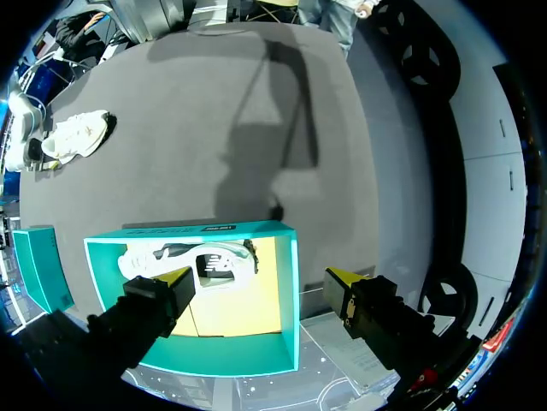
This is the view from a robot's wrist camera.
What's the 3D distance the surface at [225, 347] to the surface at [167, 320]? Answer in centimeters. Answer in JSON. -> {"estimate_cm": 37.7}
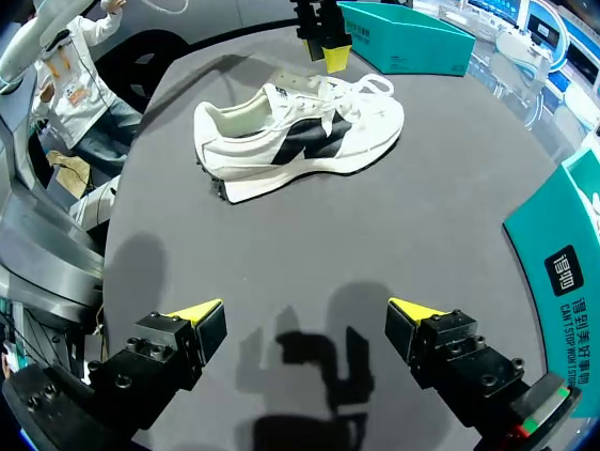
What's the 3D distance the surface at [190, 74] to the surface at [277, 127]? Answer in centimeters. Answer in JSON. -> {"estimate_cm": 60.1}
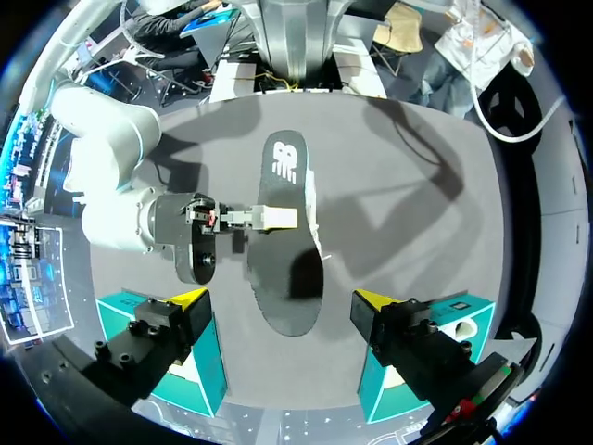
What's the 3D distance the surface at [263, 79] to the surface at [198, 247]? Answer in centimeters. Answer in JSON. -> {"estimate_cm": 92.9}
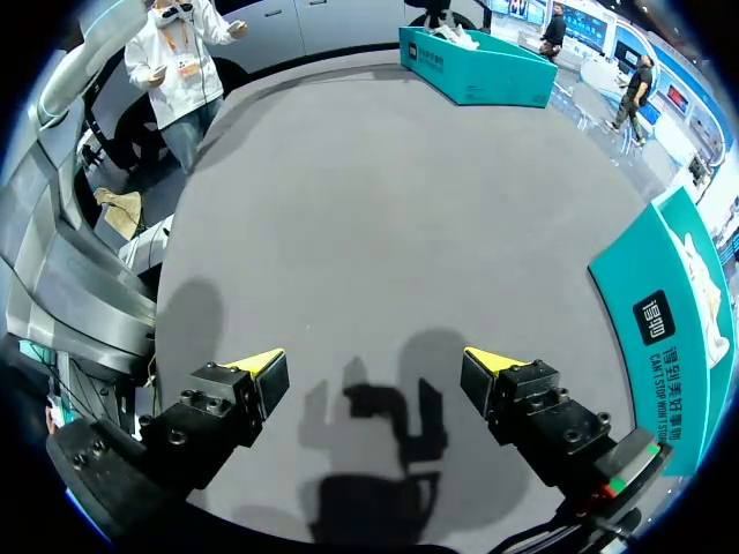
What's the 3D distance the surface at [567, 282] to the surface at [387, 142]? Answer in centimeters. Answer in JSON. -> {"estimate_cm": 33.9}
